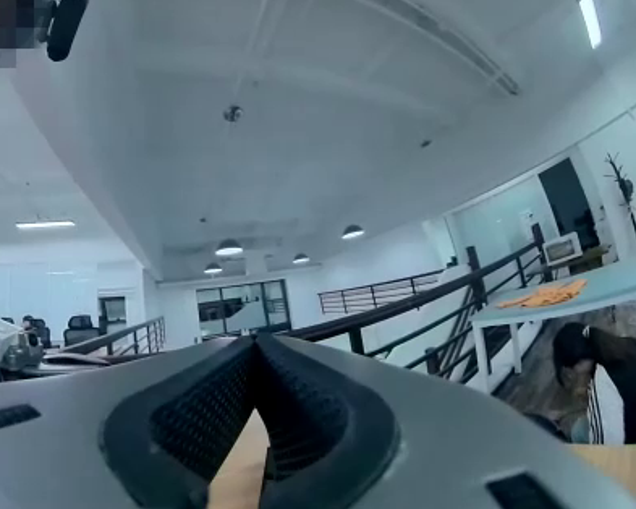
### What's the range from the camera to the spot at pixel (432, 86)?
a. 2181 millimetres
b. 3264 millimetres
b. 3264 millimetres

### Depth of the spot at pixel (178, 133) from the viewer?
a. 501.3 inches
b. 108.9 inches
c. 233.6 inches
b. 108.9 inches

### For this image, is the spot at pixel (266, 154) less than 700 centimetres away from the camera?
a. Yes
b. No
a. Yes

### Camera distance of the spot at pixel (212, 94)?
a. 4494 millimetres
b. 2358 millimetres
b. 2358 millimetres

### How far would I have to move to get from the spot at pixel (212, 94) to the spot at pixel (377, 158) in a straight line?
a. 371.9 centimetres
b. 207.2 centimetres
a. 371.9 centimetres

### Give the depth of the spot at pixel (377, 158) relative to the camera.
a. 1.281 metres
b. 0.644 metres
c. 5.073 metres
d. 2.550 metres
c. 5.073 metres

